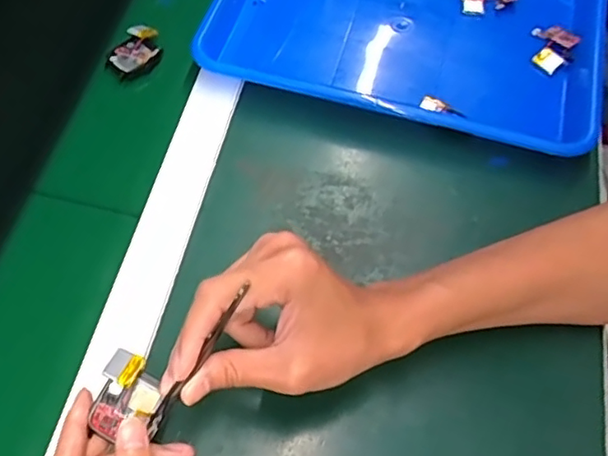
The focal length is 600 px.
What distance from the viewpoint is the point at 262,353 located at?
1.064 ft

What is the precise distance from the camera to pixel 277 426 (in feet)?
1.268

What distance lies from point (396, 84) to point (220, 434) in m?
0.319

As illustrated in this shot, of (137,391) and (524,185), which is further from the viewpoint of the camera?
(524,185)

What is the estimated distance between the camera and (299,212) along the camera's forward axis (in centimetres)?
46.5

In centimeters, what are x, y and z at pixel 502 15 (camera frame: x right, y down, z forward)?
(17.8, -19.4, 57.6)

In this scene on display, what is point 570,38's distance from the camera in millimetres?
554

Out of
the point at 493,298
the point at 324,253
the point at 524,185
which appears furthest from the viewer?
the point at 524,185

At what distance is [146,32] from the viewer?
0.531 metres

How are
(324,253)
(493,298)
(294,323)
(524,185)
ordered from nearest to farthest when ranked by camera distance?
(294,323)
(493,298)
(324,253)
(524,185)

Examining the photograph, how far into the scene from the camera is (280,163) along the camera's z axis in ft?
1.600

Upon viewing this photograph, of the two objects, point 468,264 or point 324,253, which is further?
point 324,253

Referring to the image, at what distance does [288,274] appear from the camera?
1.011 feet

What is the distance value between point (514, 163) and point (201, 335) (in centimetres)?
31.3

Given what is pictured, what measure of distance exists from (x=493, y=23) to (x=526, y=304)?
0.300m

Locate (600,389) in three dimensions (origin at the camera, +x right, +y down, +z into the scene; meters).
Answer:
(0.188, 0.105, 0.408)

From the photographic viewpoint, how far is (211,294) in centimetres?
30.3

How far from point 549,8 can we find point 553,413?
0.381 m

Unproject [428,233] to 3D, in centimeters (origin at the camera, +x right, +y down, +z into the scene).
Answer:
(9.1, 0.5, 46.3)

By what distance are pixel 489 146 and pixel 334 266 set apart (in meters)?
0.164

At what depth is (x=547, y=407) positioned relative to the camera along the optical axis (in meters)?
0.404

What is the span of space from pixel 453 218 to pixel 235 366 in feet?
0.746

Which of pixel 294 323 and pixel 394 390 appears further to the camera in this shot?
pixel 394 390
